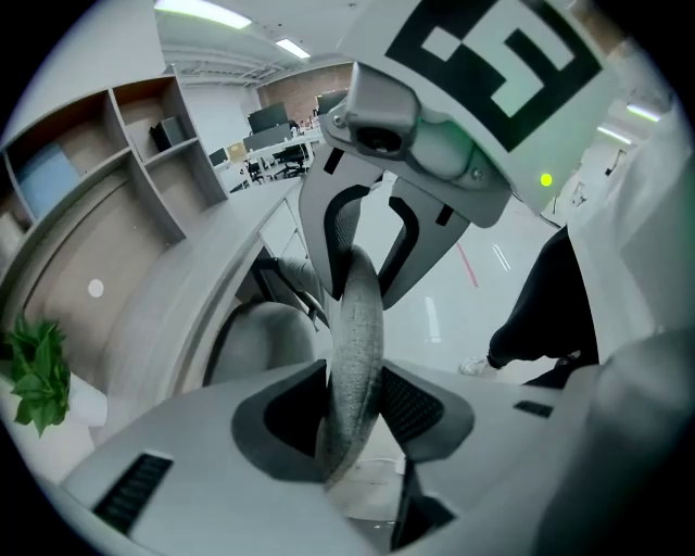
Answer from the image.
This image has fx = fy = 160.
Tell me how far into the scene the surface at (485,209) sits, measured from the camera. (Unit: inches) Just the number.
3.2
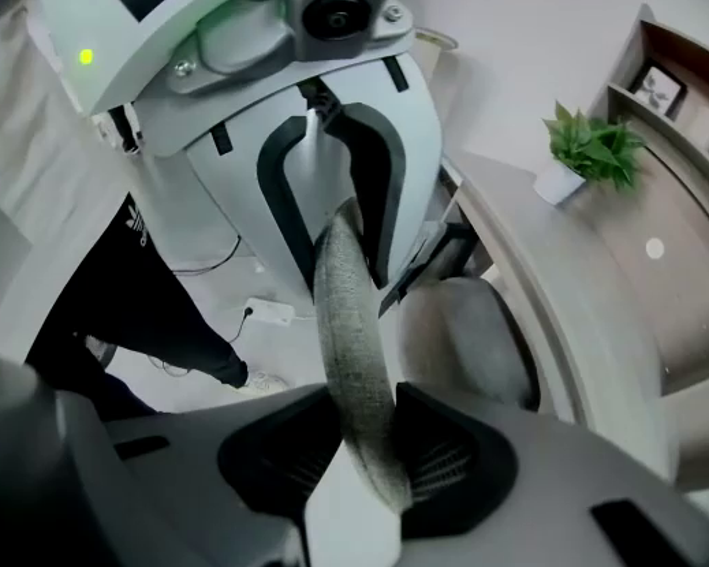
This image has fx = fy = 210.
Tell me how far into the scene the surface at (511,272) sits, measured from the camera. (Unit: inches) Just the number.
11.6
